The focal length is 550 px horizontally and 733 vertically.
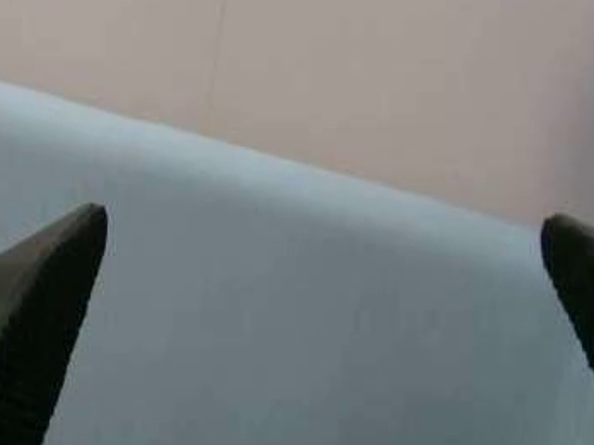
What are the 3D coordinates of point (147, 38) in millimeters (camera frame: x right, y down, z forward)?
(-207, -192, 761)

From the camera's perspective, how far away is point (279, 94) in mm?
804

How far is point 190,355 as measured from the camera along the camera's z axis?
0.723 metres

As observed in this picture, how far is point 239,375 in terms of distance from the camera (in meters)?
0.738

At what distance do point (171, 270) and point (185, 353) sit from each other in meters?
0.087

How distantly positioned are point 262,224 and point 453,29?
367 mm

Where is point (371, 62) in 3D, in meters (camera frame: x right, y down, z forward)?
(0.108, -0.176, 0.815)

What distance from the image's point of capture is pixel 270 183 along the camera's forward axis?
707mm

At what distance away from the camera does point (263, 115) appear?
2.649 feet

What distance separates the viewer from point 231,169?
69.9 centimetres

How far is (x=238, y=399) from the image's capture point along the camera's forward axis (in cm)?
74.3

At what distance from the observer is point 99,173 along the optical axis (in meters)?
0.668

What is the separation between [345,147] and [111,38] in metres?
0.353

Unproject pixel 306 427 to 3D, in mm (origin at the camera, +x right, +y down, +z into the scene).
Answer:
(13, 212, 764)

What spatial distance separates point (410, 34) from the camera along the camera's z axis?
0.816 metres

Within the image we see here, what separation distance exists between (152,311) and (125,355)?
0.058 metres

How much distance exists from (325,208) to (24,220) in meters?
0.373

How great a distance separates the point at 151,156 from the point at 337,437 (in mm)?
383
